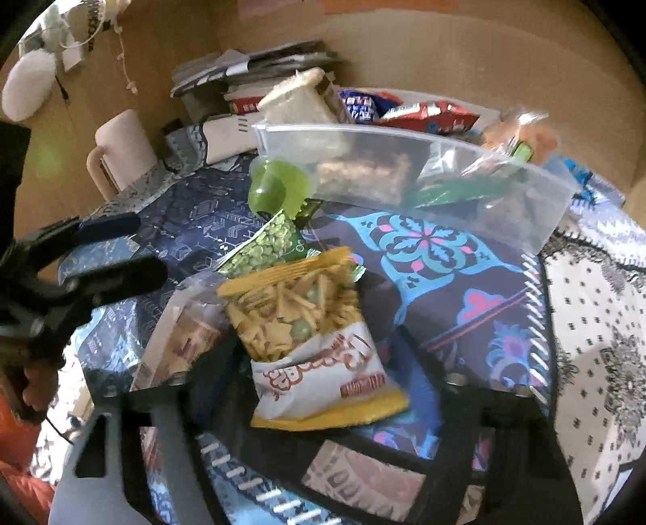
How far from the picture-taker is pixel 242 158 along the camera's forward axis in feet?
0.979

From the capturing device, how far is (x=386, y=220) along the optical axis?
7.35 inches

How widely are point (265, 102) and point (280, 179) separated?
0.065 m

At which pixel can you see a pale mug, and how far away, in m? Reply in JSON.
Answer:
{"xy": [121, 150], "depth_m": 0.258}

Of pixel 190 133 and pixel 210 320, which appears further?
pixel 190 133

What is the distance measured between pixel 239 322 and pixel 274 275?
0.026 meters

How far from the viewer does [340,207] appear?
205 mm

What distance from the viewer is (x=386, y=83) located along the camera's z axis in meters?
0.287

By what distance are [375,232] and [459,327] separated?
9.2 centimetres

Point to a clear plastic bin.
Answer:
[464, 178]

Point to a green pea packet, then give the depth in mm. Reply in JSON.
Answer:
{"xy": [271, 242], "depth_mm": 149}

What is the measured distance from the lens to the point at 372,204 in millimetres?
195

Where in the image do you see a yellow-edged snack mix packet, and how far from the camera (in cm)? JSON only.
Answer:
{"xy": [311, 335], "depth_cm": 9.7}

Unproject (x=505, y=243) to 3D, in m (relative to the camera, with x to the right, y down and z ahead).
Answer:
(0.150, -0.019, 0.154)

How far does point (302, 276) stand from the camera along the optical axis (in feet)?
0.356

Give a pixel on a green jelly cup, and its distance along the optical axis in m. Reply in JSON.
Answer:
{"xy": [279, 190], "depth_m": 0.180}

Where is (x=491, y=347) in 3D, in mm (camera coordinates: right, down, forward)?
(94, 42, 104)

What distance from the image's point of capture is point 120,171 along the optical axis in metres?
0.275

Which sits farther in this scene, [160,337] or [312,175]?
[312,175]

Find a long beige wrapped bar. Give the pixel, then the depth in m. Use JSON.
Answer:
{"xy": [182, 343], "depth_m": 0.106}

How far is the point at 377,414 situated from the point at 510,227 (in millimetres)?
160

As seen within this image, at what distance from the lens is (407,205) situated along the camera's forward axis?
17.8 centimetres

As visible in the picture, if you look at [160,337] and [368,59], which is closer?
[160,337]
